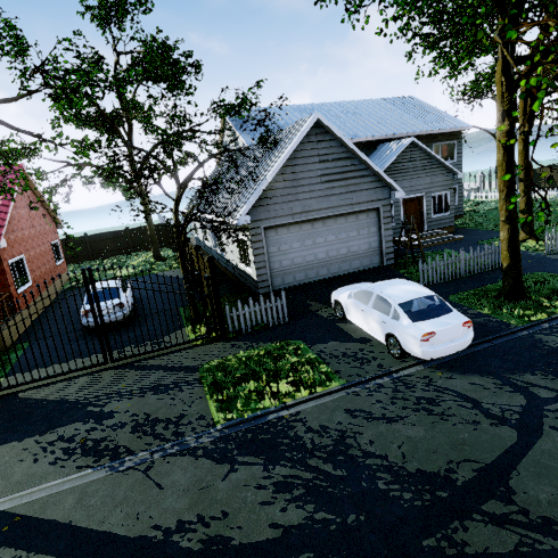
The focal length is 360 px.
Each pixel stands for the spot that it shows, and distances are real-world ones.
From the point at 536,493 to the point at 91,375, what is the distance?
10.2 meters

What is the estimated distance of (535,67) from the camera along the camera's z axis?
8927 millimetres

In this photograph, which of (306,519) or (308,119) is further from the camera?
(308,119)

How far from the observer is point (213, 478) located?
622 cm

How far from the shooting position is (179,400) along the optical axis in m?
8.54

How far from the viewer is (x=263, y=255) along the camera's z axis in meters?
13.4

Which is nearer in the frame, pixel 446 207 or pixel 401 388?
pixel 401 388

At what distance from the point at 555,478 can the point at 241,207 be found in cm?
1064

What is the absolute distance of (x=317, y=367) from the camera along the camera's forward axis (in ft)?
30.5

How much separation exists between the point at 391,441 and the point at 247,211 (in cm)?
853

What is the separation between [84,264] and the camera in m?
28.4

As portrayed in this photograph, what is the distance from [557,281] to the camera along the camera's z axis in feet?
40.9

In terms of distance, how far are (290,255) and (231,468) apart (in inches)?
343

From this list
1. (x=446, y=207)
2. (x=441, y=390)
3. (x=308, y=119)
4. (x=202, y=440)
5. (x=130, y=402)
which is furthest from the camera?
(x=446, y=207)

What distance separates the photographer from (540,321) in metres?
10.2

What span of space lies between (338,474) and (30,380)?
873 centimetres

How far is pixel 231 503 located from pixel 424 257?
1353 cm

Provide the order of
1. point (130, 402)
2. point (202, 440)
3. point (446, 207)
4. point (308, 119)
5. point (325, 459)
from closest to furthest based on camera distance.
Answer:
point (325, 459), point (202, 440), point (130, 402), point (308, 119), point (446, 207)

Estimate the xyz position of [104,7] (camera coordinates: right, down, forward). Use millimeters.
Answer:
(-7585, -11790, 15116)

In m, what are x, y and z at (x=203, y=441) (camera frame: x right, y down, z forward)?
(-1.49, 3.15, 7.21)

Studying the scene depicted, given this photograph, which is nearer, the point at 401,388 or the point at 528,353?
the point at 401,388

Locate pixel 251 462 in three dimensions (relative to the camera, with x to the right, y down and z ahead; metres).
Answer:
(-0.50, 3.19, 6.47)

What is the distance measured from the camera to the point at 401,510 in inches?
207
